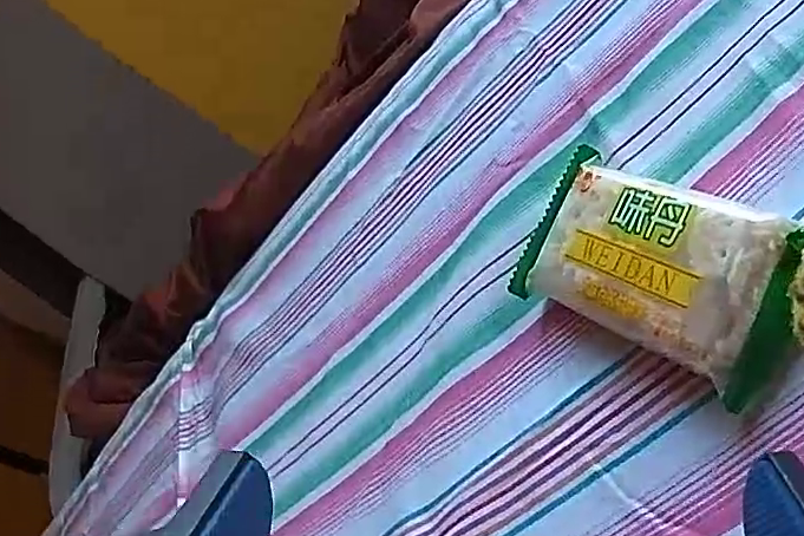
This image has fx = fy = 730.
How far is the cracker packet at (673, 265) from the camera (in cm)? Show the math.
Physical size ≈ 5.0 cm
Edges: (635, 343), (709, 196)
Size in the image = √((709 − 635)² + (343 − 196)²) = 165 px
Depth = focal length × physical size ÷ size in the image = 730 × 5.0 ÷ 165 = 22.1 cm
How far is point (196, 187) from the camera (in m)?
1.01
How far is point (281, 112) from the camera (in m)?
0.96
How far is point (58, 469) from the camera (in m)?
0.82
